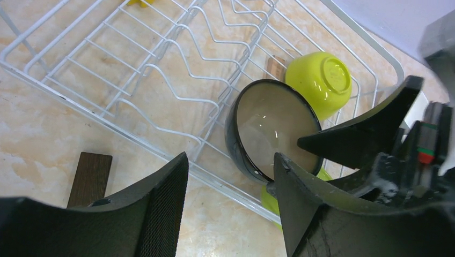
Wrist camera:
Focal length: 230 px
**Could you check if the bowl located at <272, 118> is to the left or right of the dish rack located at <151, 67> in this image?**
right

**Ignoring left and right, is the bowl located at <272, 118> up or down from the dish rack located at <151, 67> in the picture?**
down

